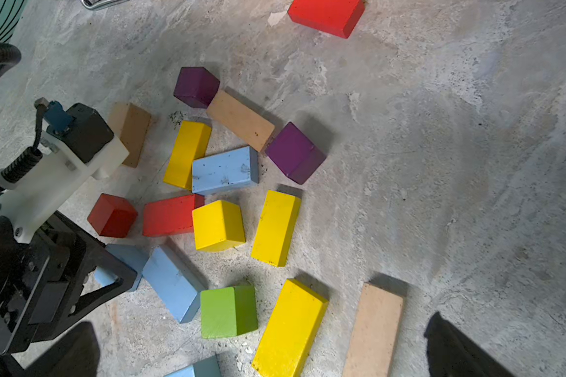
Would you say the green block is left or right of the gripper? left
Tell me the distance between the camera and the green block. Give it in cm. ~23.5 cm
